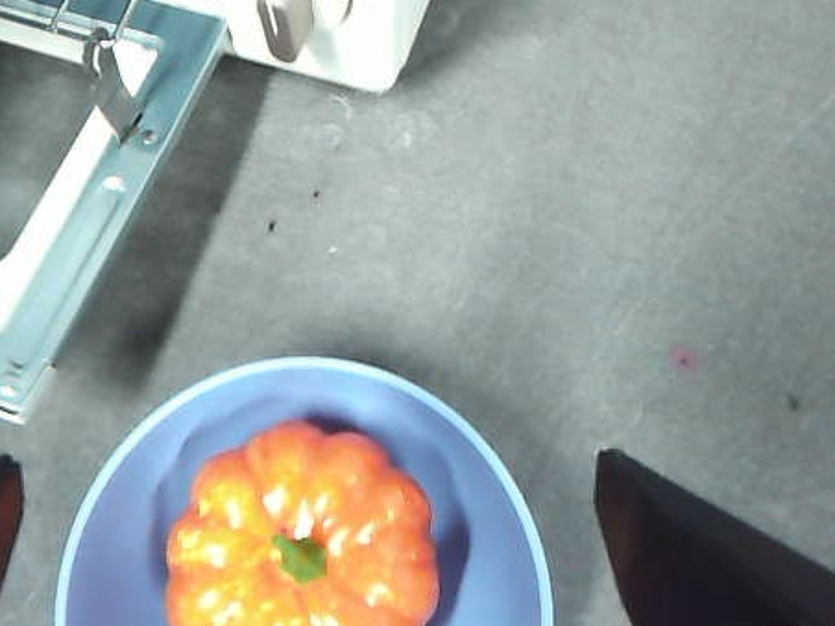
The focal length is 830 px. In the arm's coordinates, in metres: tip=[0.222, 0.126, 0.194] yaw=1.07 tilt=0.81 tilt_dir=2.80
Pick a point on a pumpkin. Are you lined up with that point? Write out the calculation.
Pumpkin: at (298, 588)
Where the gripper would land if lowered straight down: (373, 560)
Error right in the image ~ -0.020 m
Error up in the image ~ -0.007 m
Image right, in the arm's axes = (cos(yaw), sin(yaw)) = (cos(1.07), sin(1.07)) = (0.480, 0.877)
Image up, in the arm's axes = (-sin(yaw), cos(yaw)) = (-0.877, 0.480)
Move = error right * image right + error up * image up = -0.020 * (0.480, 0.877) + (-0.007) * (-0.877, 0.480) = (-0.003, -0.021) m
New position = tip + move = (0.222, 0.126) + (-0.003, -0.021) = (0.219, 0.105) m
Distance to move = sqrt((-0.003)**2 + (-0.021)**2) = 0.021 m
Lined up (within 0.02 m)? 0.021 >= 0.02, so no
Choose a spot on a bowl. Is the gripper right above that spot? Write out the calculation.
Bowl: at (479, 486)
Where the gripper would land if lowered straight down: (373, 560)
Error right in the image ~ 0.030 m
Error up in the image ~ 0.022 m
Image right, in the arm's axes = (cos(yaw), sin(yaw)) = (cos(1.07), sin(1.07)) = (0.480, 0.877)
Image up, in the arm's axes = (-sin(yaw), cos(yaw)) = (-0.877, 0.480)
Move = error right * image right + error up * image up = 0.030 * (0.480, 0.877) + 0.022 * (-0.877, 0.480) = (-0.005, 0.037) m
New position = tip + move = (0.222, 0.126) + (-0.005, 0.037) = (0.217, 0.163) m
Distance to move = sqrt((-0.005)**2 + 0.037**2) = 0.037 m
Lined up (within 0.02 m)? 0.037 >= 0.02, so no
